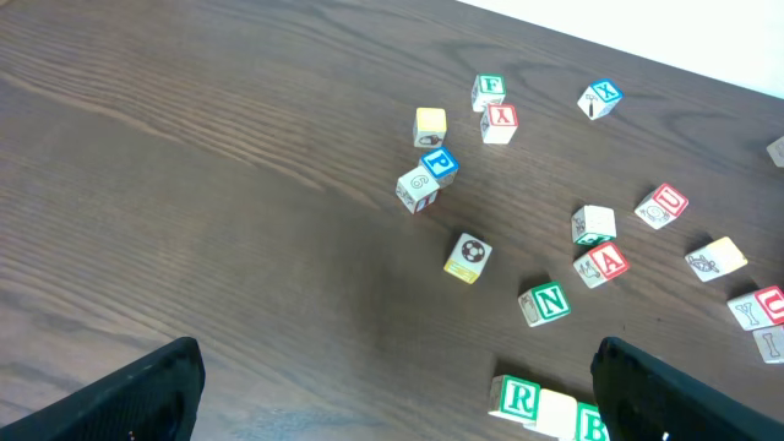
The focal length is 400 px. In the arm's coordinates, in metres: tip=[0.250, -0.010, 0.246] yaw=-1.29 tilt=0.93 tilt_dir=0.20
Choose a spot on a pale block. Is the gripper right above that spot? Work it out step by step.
Pale block: pixel (592, 219)
Spot straight below the gripper: (357, 403)
Error right in the picture ≈ 0.216 m
Error up in the picture ≈ 0.163 m
Picture right, in the arm's axes = (cos(yaw), sin(yaw)) = (cos(-1.29), sin(-1.29)) = (0.277, -0.961)
Picture up, in the arm's axes = (-sin(yaw), cos(yaw)) = (0.961, 0.277)
Move = error right · picture right + error up · picture up = 0.216 · (0.277, -0.961) + 0.163 · (0.961, 0.277) = (0.216, -0.162) m
New position = tip + move = (0.250, -0.010) + (0.216, -0.162) = (0.466, -0.172) m
Distance to move = √(0.216² + (-0.162)²) = 0.270 m
Lined up (within 0.02 m)? 0.270 ≥ 0.02, so no
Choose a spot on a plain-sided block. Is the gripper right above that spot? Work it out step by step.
Plain-sided block: pixel (717, 259)
Spot straight below the gripper: (357, 403)
Error right in the picture ≈ 0.336 m
Error up in the picture ≈ 0.128 m
Picture right, in the arm's axes = (cos(yaw), sin(yaw)) = (cos(-1.29), sin(-1.29)) = (0.277, -0.961)
Picture up, in the arm's axes = (-sin(yaw), cos(yaw)) = (0.961, 0.277)
Move = error right · picture right + error up · picture up = 0.336 · (0.277, -0.961) + 0.128 · (0.961, 0.277) = (0.216, -0.287) m
New position = tip + move = (0.250, -0.010) + (0.216, -0.287) = (0.466, -0.297) m
Distance to move = √(0.216² + (-0.287)²) = 0.359 m
Lined up (within 0.02 m)? 0.359 ≥ 0.02, so no
